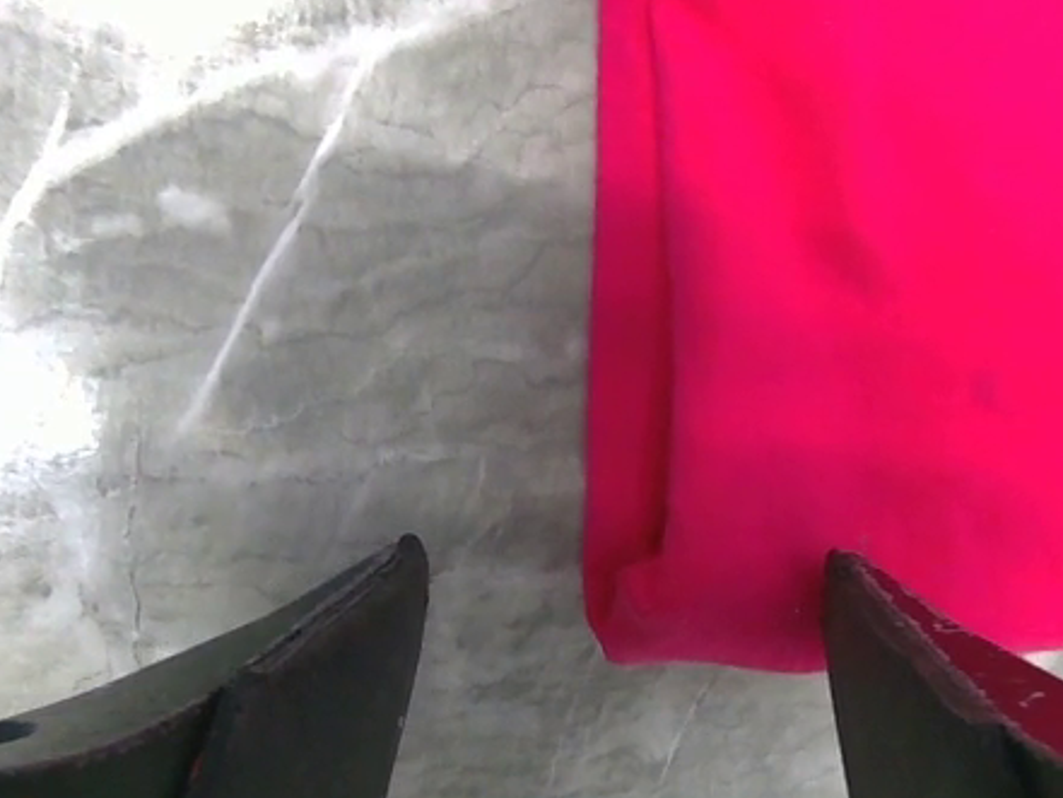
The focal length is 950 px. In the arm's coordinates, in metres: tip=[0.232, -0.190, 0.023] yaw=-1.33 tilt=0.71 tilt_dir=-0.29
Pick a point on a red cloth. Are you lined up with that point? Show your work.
Red cloth: at (1015, 184)
Where the gripper would land if it went straight down: (595, 541)
Gap right in the image ~ 0.077 m
Gap up in the image ~ 0.058 m
Image right, in the arm's axes = (cos(yaw), sin(yaw)) = (cos(-1.33), sin(-1.33)) = (0.238, -0.971)
Image up, in the arm's axes = (-sin(yaw), cos(yaw)) = (0.971, 0.238)
Move = gap right * image right + gap up * image up = 0.077 * (0.238, -0.971) + 0.058 * (0.971, 0.238) = (0.075, -0.061) m
Target = tip + move = (0.232, -0.190) + (0.075, -0.061) = (0.307, -0.251) m
Distance to move = sqrt(0.075**2 + (-0.061)**2) = 0.097 m
Lined up (within 0.02 m)? 0.097 >= 0.02, so no
